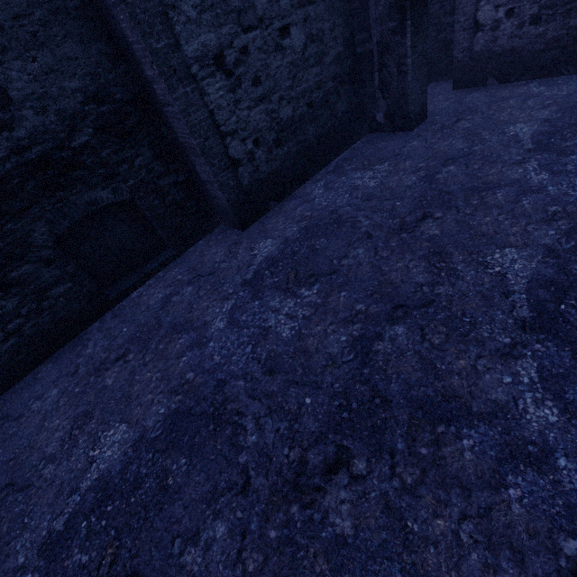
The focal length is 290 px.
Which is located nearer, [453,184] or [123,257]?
[453,184]

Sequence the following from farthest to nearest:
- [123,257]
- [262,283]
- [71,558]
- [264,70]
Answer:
[123,257] > [264,70] > [262,283] > [71,558]

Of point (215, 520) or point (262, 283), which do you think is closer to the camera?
point (215, 520)

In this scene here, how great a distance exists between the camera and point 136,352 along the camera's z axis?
13.3ft

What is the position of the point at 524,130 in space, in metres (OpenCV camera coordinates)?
(3.89, -2.61, 4.76)

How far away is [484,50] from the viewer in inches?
244

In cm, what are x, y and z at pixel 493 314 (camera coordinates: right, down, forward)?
(193, 24, 272)

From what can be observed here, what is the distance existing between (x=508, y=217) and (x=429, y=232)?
2.89 ft

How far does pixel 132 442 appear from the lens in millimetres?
3049

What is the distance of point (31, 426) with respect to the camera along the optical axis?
3.72 m

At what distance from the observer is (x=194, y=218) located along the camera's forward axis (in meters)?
5.64

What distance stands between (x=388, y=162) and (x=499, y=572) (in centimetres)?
566

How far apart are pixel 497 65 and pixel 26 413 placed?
10607mm

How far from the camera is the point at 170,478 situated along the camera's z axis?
8.67ft

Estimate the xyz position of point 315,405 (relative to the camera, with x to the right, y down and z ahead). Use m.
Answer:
(0.25, 1.08, 2.67)

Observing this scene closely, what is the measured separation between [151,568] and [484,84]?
977cm

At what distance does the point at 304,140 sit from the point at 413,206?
275cm

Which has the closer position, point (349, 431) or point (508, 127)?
point (349, 431)

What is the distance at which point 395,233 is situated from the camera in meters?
4.02

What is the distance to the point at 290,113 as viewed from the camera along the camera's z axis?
5.35 metres

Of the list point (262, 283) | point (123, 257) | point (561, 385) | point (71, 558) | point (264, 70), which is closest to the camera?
point (561, 385)

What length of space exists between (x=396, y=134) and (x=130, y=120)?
5.21m

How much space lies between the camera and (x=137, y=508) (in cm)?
256
